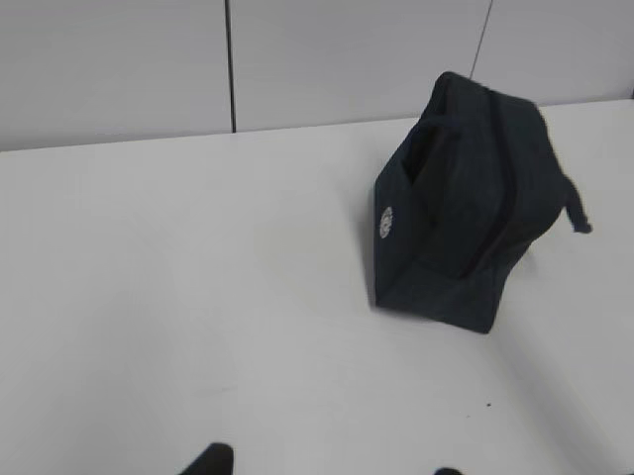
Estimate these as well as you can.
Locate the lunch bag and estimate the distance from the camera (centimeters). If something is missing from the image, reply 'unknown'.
(x=465, y=218), 33.0 centimetres
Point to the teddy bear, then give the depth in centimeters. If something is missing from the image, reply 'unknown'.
unknown
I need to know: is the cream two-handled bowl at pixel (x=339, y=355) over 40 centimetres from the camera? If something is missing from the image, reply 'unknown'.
unknown
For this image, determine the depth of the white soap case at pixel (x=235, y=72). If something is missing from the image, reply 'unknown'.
unknown
